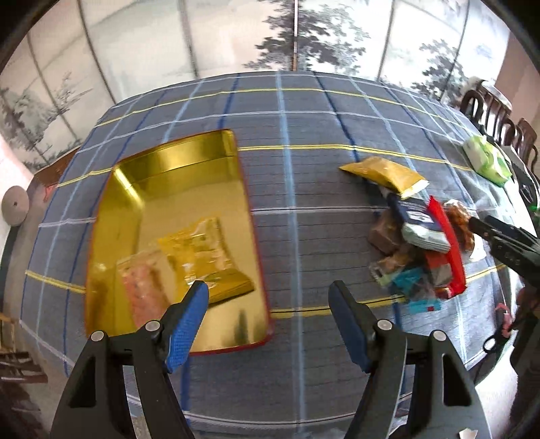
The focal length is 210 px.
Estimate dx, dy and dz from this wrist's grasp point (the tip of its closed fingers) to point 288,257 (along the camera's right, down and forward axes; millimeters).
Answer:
(20, -8, 72)

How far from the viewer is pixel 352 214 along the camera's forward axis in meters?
0.223

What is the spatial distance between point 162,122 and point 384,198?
417mm

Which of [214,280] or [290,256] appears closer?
[214,280]

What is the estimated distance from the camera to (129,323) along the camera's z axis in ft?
0.551

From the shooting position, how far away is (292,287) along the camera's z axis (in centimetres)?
18.9

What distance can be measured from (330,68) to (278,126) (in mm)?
831

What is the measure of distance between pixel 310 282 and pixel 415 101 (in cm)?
60.8

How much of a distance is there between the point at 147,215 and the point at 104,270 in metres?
0.091

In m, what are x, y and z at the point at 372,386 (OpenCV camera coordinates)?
(0.031, 0.047, 0.044)

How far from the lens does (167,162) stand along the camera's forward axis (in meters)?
0.249

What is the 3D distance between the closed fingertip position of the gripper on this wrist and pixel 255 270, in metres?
0.067

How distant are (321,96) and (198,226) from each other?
368mm

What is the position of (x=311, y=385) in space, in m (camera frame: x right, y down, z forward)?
(0.036, 0.135, 0.141)

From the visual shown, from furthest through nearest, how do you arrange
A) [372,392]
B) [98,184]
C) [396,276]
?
[98,184]
[396,276]
[372,392]

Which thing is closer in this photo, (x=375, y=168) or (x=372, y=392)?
(x=372, y=392)

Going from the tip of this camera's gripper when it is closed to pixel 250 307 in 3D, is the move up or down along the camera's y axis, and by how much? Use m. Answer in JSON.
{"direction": "down", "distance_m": 0.036}

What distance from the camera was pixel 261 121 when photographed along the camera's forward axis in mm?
315

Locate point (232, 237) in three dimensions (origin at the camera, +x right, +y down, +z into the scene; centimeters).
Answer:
(-3.9, 0.8, 21.5)

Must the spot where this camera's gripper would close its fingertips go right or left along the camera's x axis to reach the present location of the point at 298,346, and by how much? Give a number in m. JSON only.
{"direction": "right", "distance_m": 0.026}

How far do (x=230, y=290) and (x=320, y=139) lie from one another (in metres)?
0.247

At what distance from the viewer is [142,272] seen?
6.98 inches

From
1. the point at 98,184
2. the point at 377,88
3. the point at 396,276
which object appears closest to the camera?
the point at 396,276

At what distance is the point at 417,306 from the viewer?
14.8 centimetres

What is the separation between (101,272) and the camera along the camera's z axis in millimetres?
168

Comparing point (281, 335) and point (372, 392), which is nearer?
point (372, 392)

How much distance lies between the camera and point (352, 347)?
0.232ft
